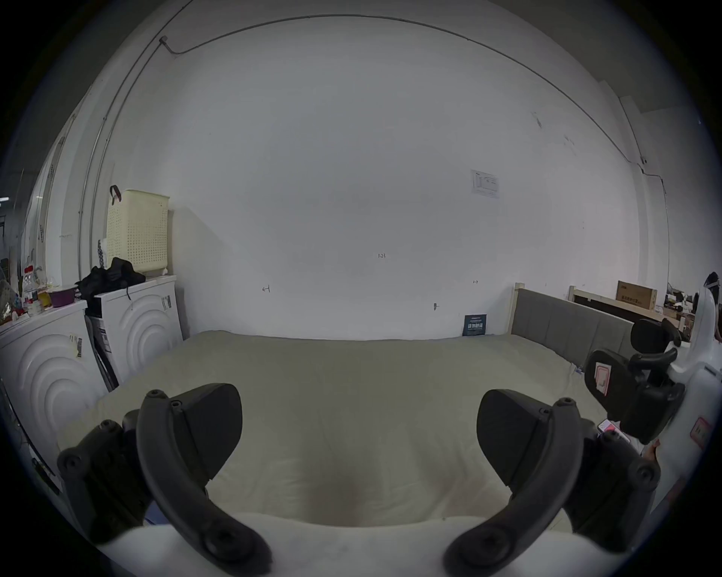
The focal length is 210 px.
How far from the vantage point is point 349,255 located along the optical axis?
112.3 cm

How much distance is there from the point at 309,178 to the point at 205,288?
0.900m

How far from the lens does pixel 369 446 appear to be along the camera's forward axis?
17.41 inches

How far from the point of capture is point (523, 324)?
107.2 cm

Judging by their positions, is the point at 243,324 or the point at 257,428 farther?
the point at 243,324

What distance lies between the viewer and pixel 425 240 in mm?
1142

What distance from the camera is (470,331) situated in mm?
1258

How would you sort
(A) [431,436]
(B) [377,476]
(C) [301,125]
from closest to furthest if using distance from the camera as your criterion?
1. (B) [377,476]
2. (A) [431,436]
3. (C) [301,125]

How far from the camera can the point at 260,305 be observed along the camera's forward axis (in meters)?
1.131

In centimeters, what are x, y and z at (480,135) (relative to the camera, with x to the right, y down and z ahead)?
(79.9, -103.7, 103.6)

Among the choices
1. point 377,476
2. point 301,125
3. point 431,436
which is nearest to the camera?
point 377,476

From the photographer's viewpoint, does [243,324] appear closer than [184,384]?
No

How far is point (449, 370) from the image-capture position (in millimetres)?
819

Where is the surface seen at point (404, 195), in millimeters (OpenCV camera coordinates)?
(238, -518, 1087)

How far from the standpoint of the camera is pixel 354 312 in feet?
3.872

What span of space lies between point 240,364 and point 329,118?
1358 millimetres

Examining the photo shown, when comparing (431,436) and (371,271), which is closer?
(431,436)

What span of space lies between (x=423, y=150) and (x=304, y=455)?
1.461 m

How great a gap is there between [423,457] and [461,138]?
5.216 feet

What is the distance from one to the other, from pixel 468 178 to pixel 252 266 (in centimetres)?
137.8

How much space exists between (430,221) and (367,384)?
0.911 m

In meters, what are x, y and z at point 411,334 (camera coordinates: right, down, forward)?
(0.299, 0.272, 1.234)

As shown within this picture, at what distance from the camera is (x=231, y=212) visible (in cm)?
102.2
